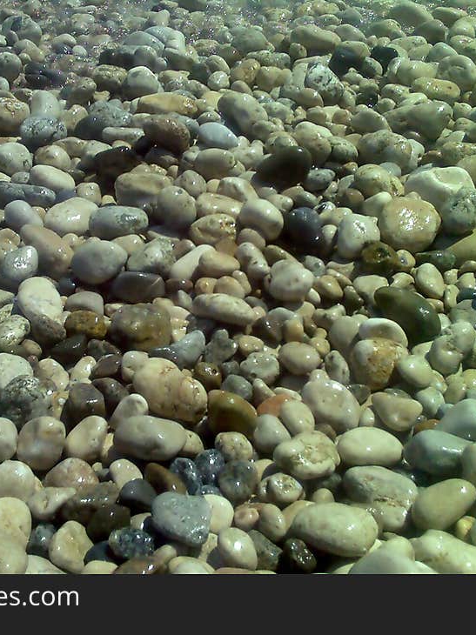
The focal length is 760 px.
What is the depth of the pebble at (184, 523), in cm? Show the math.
Endpoints: (150, 519), (211, 519)
True span ≈ 3.4 cm
Apparent span = 211 - 150 = 61 px
Depth = focal length · true span / apparent span = 760 · 3.4 / 61 = 42.4 cm
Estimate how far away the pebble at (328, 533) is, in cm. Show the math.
Endpoints: (293, 519), (377, 540)
True span ≈ 4.8 cm
Apparent span = √((377 - 293)² + (540 - 519)²) = 87 px
Depth = focal length · true span / apparent span = 760 · 4.8 / 87 = 41.9 cm
